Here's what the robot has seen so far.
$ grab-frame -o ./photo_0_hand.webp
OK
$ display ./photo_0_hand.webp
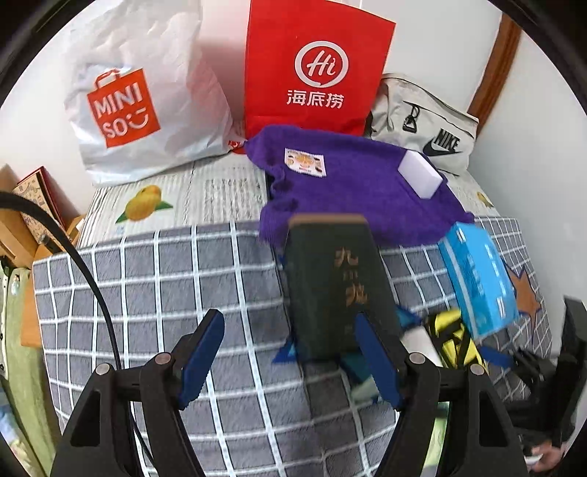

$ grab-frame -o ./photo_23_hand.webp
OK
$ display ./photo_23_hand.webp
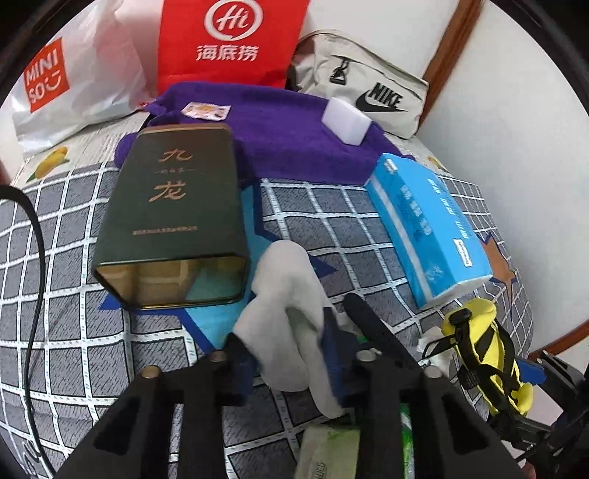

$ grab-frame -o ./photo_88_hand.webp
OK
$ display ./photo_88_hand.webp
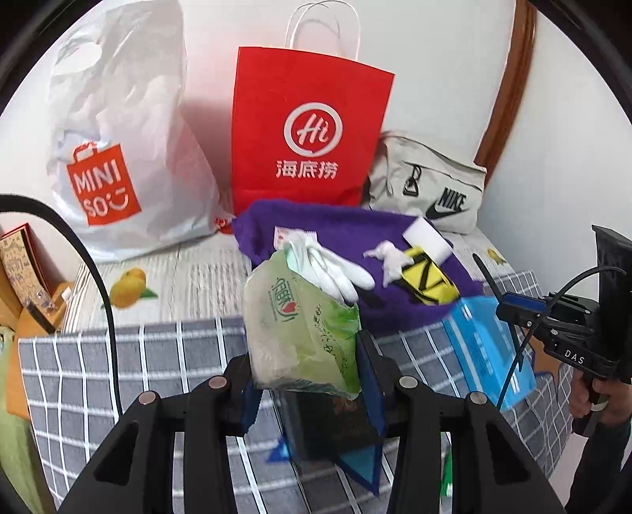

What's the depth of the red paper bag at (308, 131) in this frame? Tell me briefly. That's 299 millimeters.
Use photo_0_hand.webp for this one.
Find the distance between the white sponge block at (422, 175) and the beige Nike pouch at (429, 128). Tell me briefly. Somewhere around 139 millimeters.
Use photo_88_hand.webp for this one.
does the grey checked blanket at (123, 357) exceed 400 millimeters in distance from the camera no
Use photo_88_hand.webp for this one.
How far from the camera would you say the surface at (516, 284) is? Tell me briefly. The surface at (516, 284) sits about 392 millimeters away.
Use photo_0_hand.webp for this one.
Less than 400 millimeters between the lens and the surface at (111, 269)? yes
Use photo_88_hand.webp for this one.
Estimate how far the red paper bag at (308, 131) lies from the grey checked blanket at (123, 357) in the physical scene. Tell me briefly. 361 millimeters
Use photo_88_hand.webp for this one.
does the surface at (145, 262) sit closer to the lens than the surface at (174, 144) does no
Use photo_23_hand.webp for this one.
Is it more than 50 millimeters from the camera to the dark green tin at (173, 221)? yes
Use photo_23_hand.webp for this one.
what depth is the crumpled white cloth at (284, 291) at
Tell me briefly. Its depth is about 95 millimeters.
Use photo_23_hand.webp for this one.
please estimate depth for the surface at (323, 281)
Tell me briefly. It's 166 millimeters away.
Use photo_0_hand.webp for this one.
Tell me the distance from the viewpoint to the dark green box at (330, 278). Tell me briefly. The dark green box at (330, 278) sits about 168 millimeters away.
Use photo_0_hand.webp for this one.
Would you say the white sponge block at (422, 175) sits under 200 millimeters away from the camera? no
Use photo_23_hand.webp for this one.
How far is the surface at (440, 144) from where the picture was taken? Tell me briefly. I'd say 541 millimeters.
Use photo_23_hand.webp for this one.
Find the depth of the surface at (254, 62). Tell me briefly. That's 265 millimeters.
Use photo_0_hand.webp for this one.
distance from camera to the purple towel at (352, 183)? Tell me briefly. Close to 324 millimeters.
